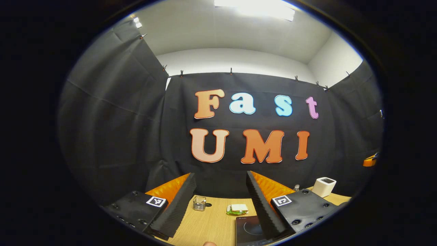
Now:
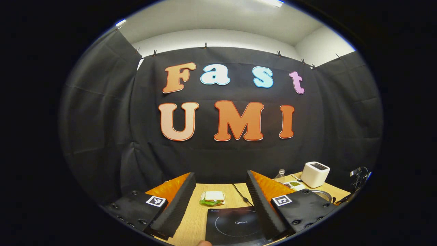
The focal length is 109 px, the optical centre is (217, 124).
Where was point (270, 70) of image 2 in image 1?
[290, 98]
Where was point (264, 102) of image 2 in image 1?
[284, 129]
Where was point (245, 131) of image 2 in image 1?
[267, 155]
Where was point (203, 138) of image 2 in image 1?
[231, 160]
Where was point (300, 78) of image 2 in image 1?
[315, 103]
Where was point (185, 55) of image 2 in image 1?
[213, 80]
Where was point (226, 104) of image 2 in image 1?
[252, 132]
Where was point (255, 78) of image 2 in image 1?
[277, 107]
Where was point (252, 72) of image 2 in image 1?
[275, 102]
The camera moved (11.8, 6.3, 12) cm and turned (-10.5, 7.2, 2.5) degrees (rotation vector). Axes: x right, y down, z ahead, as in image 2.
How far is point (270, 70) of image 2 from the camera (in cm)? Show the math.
Match in image 1: (290, 98)
Lens distortion: too large to triangulate
Depth by eye ≈ 82.6 cm
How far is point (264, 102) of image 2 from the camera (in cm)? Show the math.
Match in image 1: (284, 129)
Lens distortion: too large to triangulate
Depth by eye ≈ 78.6 cm
